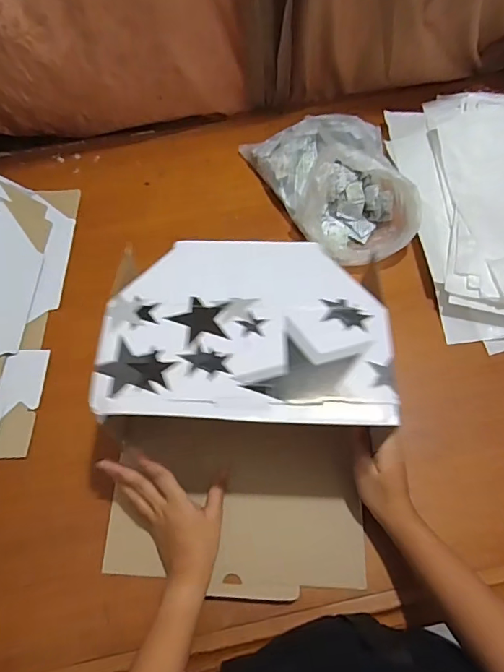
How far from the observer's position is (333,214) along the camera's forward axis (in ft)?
2.185

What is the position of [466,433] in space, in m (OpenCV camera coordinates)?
(0.262, 0.120, 0.568)

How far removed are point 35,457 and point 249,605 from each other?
0.963 ft

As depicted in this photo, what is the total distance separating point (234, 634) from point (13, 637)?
0.226 m

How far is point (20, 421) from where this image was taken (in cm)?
54.9

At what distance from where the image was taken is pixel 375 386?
1.358 ft

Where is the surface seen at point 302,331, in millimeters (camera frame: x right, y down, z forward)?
(48, -4, 443)

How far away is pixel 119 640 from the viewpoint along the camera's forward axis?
1.473 feet

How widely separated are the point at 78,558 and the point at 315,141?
2.033 ft

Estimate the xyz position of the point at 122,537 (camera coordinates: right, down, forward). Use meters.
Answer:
(-0.141, 0.219, 0.490)

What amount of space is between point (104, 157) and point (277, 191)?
0.296 meters

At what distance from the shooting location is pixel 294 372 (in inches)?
16.66

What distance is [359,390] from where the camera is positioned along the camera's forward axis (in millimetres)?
412

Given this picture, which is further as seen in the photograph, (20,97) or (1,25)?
(20,97)

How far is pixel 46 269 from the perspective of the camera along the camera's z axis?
0.642m

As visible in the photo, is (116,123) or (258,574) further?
(116,123)

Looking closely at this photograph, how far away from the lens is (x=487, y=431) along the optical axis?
1.841 feet

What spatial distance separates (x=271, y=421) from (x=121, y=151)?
0.563 m

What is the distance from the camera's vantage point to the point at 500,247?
604 mm

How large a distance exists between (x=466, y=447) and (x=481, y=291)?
0.194 metres

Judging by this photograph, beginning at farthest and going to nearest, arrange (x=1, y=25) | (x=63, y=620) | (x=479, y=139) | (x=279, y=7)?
(x=479, y=139) > (x=279, y=7) > (x=1, y=25) > (x=63, y=620)

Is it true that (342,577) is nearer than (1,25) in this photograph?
Yes

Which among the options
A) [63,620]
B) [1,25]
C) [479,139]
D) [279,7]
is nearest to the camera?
[63,620]
